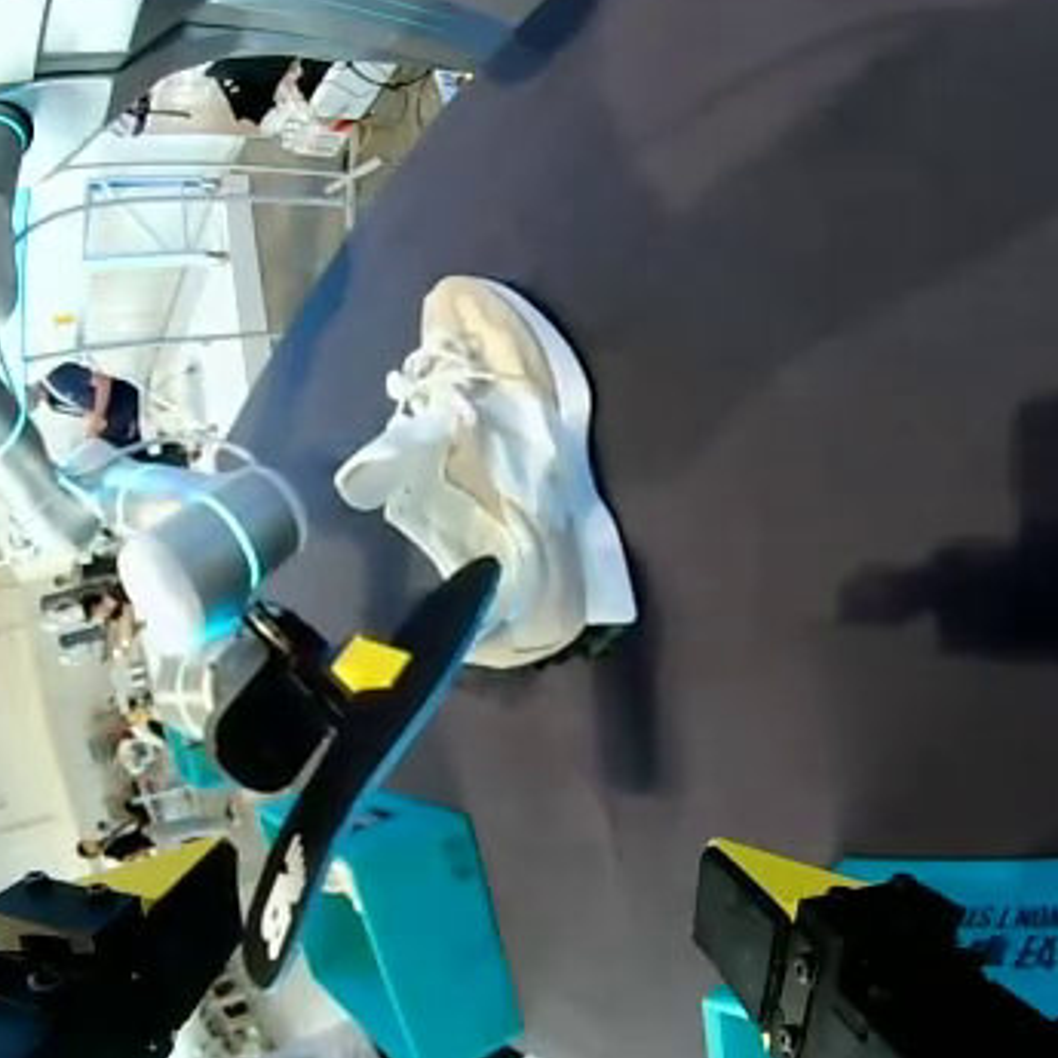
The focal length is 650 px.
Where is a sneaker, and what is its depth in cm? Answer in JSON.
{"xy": [492, 455], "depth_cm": 37.8}
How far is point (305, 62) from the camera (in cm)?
173.1
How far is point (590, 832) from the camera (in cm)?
49.5
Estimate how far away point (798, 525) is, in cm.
31.2
